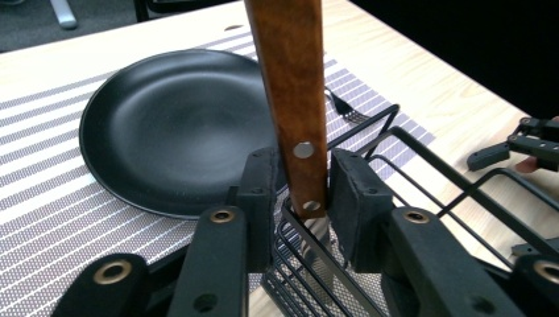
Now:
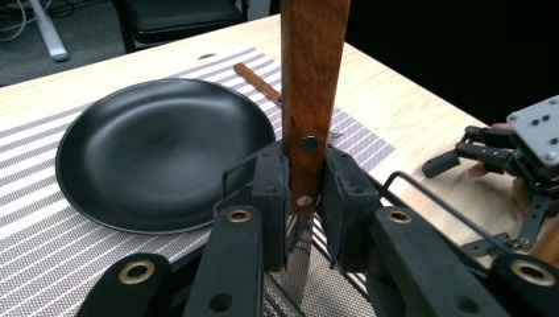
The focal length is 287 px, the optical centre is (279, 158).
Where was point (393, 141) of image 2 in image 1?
[433, 130]
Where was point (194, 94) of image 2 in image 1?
[223, 67]
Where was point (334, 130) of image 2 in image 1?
[370, 114]
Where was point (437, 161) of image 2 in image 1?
[485, 154]
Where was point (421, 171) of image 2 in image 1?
[465, 163]
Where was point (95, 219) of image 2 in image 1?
[122, 198]
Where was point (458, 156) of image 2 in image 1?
[509, 149]
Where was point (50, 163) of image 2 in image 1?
[74, 134]
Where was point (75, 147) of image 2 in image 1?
[99, 118]
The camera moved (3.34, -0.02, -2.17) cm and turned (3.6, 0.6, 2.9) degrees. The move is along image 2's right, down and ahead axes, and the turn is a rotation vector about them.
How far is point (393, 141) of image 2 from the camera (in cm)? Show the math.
Same point in image 1: (433, 130)
Lens distortion: small
With the camera's turn undone = (433, 130) rotated by (-3.6, -0.6, -2.9) degrees = (427, 141)
Shift in x = 427 − 393 = 34 px
Pixels from centre = 427 − 279 = 148 px
Depth = (focal length × move right − pixels from centre × move ahead) ÷ shift = (287 × 3.34 − 148 × (-2.17)) ÷ 34 = (958.58 − (-321.16)) ÷ 34 = 1279.74 ÷ 34 = 37.6 cm
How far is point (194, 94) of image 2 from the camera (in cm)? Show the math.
Same point in image 1: (223, 67)
Lens distortion: small
With the camera's turn undone = (223, 67) rotated by (-3.6, -0.6, -2.9) degrees = (217, 89)
Shift in x = 217 − 194 = 23 px
Pixels from centre = 217 − 279 = -62 px
Depth = (focal length × move right − pixels from centre × move ahead) ÷ shift = (287 × 3.34 − (-62) × (-2.17)) ÷ 23 = (958.58 − 134.54) ÷ 23 = 824.04 ÷ 23 = 35.8 cm
